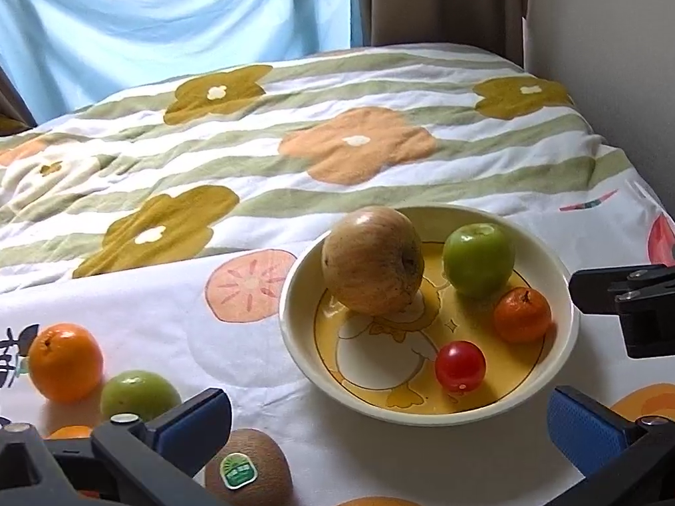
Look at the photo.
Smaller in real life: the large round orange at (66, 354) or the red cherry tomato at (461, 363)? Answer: The red cherry tomato.
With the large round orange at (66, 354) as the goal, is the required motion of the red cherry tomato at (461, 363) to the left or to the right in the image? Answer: Left.
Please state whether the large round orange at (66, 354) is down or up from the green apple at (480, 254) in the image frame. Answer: Down.
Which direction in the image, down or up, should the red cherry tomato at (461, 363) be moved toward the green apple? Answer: Up.
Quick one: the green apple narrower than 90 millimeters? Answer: Yes.
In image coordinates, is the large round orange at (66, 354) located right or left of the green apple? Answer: Left.
